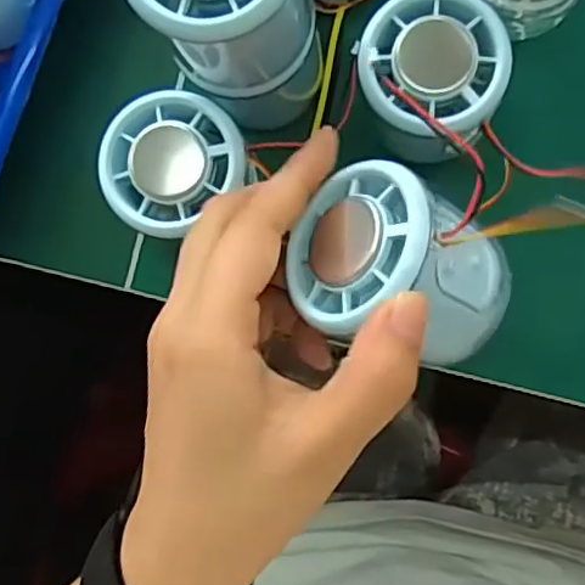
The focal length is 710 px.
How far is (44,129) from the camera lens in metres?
0.341

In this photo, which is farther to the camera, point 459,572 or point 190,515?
point 459,572

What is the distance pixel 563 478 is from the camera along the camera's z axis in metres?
0.488

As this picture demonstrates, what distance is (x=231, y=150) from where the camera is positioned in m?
0.277

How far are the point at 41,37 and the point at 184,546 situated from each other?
228mm

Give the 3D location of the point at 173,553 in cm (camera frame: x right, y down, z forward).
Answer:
(-3.7, 8.2, 22.6)

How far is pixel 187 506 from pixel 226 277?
72 millimetres

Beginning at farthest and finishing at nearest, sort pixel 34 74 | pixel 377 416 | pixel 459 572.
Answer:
pixel 459 572, pixel 34 74, pixel 377 416

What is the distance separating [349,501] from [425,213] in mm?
324

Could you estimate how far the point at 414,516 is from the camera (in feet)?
1.530

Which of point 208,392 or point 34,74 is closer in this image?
point 208,392

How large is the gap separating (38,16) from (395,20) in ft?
0.520

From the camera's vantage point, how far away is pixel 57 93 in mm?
337

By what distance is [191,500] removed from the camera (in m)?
0.220

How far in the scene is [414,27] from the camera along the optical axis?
0.883 ft

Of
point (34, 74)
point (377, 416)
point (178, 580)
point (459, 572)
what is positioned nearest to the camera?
point (377, 416)

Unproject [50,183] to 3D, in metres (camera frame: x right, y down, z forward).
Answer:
(-0.115, -0.052, 0.348)

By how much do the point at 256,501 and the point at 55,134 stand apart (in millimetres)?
215

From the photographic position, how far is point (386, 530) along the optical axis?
0.450 m

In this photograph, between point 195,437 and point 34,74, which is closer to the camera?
point 195,437

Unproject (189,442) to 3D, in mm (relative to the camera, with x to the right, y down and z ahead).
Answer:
(-31, 45, 216)

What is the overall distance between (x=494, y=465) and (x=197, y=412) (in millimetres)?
368

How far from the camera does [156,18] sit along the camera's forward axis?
0.736 feet
